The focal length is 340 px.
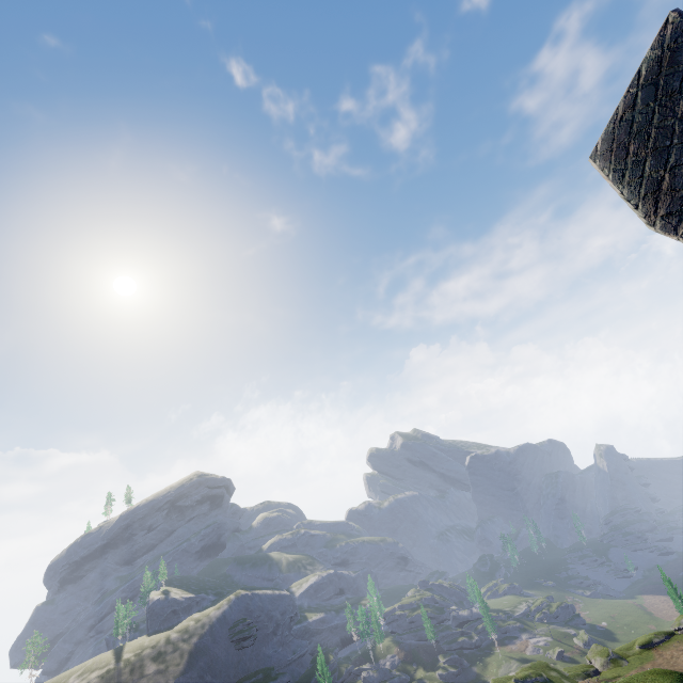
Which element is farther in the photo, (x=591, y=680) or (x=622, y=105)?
(x=591, y=680)

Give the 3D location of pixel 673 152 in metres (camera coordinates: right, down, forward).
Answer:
(3.24, -1.84, 3.33)

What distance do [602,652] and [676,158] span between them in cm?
7254

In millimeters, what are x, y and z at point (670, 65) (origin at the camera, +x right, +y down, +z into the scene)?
(3188, -2671, 3307)

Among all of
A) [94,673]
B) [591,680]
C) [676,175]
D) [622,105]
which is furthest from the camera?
[94,673]

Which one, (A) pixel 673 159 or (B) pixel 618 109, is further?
(B) pixel 618 109

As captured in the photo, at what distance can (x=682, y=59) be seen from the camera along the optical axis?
3230 mm

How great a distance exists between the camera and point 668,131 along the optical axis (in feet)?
11.0

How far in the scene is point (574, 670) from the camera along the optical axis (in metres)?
47.0

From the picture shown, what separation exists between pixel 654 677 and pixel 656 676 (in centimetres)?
22

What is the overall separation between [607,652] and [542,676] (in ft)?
38.6

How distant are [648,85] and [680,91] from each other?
317mm

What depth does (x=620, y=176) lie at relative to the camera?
3.73 m

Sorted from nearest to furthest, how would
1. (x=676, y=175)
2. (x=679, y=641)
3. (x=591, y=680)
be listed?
(x=676, y=175), (x=591, y=680), (x=679, y=641)

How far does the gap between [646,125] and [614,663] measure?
71.7 metres

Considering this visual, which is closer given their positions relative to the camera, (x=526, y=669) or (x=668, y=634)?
(x=526, y=669)

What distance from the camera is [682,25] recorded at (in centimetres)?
321

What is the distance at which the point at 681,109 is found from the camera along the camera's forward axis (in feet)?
10.7

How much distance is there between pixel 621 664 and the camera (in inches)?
1816

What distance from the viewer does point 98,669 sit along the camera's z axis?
249 ft

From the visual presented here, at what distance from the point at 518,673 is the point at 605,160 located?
66.1 meters

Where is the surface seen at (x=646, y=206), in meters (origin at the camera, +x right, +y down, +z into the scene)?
(3.16, -1.40, 3.54)

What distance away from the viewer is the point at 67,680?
7631 centimetres
